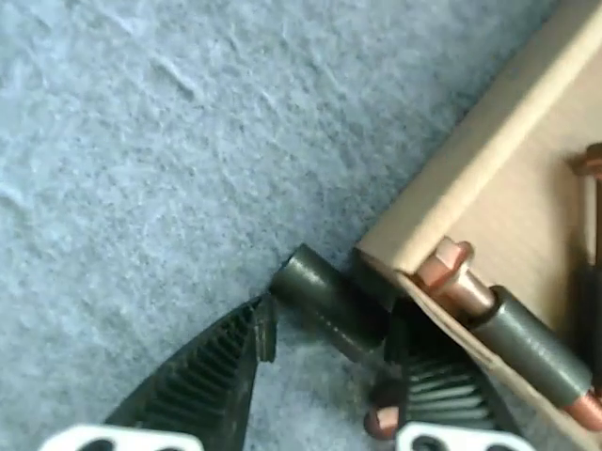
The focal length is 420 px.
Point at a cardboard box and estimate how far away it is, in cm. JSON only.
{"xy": [499, 190], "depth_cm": 13.1}
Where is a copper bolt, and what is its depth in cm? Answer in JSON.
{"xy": [446, 274], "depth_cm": 11.0}
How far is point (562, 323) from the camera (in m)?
0.13
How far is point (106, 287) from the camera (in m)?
0.13
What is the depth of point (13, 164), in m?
0.13
